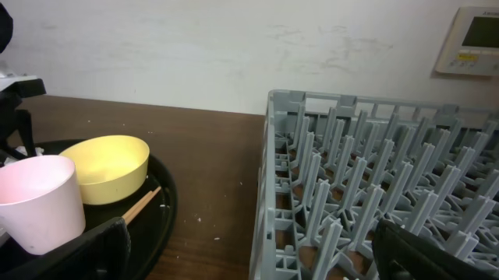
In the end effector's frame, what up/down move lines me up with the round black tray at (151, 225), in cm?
down: 15.1cm

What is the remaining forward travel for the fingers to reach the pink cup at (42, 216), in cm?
10.6cm

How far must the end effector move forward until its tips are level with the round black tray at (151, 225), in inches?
6.3in

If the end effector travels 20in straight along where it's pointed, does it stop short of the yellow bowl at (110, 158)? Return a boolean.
false

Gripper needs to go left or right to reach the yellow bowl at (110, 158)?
left

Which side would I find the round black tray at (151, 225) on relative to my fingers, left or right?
left

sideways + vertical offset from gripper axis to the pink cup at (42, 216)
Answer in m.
left: 0.189m; down: 0.089m

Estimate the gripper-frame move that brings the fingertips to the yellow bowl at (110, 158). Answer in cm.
left: 21.7cm; down: 12.0cm; forward: 27.4cm

